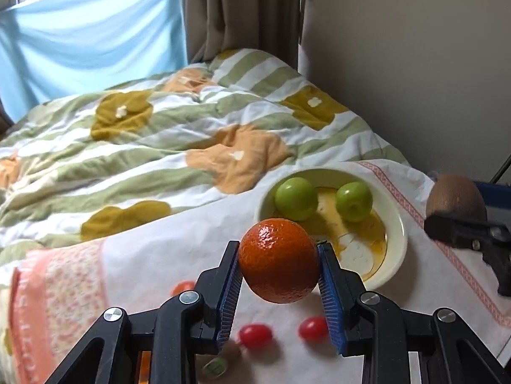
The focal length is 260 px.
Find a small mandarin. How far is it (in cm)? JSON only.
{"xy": [277, 260], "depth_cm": 9.0}
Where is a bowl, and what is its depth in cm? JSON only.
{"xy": [395, 246], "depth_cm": 30.8}
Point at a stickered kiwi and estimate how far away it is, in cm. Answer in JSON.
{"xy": [223, 363], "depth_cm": 18.9}
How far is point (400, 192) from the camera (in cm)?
40.6
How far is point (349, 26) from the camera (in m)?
0.962
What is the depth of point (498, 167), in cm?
59.5
